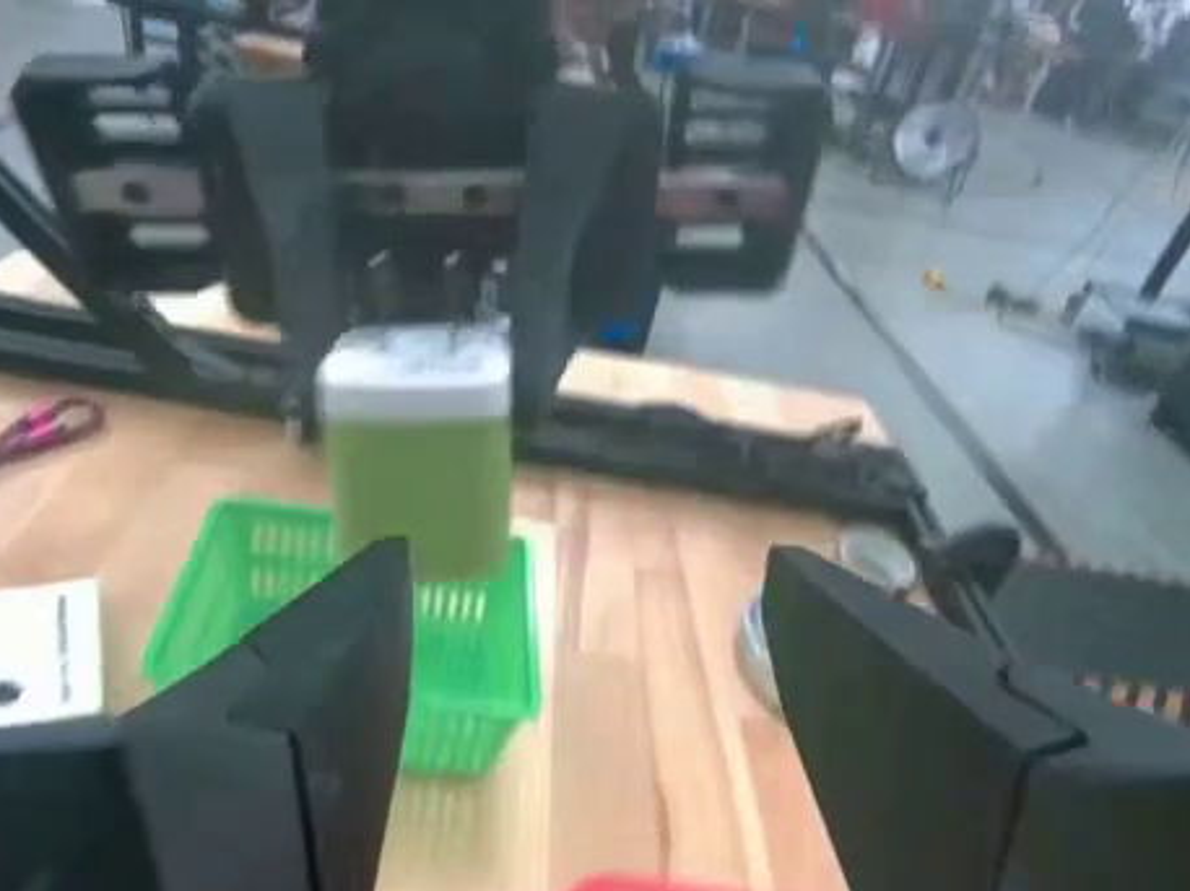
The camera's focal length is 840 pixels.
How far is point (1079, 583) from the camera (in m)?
2.08
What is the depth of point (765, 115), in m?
0.20
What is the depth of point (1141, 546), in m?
2.34
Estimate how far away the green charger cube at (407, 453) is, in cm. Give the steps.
Physical size ≈ 3.3 cm
Endpoints: (326, 453), (510, 453)
Size in the image = 510 − 326 = 184 px
Distance = focal length × physical size / size in the image = 840 × 3.3 / 184 = 15.1 cm
